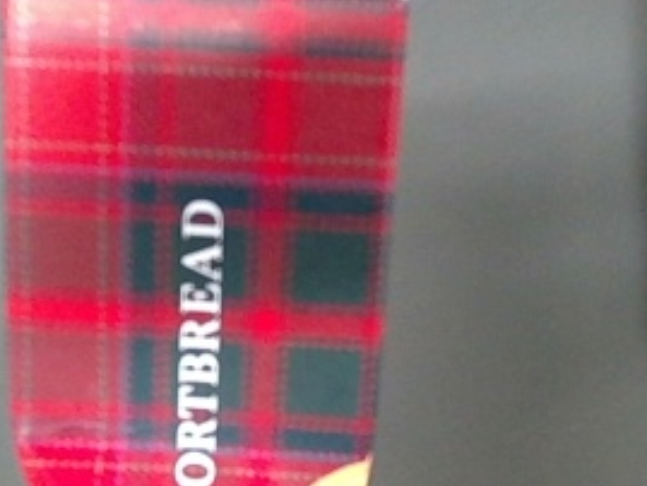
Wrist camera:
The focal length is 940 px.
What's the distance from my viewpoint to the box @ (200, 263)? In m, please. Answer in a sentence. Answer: The camera sees the box @ (200, 263) at a depth of 0.092 m.
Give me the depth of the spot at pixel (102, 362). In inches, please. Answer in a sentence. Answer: The camera sees the spot at pixel (102, 362) at a depth of 3.6 in.
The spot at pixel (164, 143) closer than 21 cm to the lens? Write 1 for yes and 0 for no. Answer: 1
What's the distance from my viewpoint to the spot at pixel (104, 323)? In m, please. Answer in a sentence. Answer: From the viewpoint of this photo, the spot at pixel (104, 323) is 0.092 m away.
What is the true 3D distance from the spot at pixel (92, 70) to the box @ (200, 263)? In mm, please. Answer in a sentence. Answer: Between the spot at pixel (92, 70) and the box @ (200, 263), the distance is 21 mm.
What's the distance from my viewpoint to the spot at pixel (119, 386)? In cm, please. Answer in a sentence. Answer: From the lens, the spot at pixel (119, 386) is about 9.3 cm away.
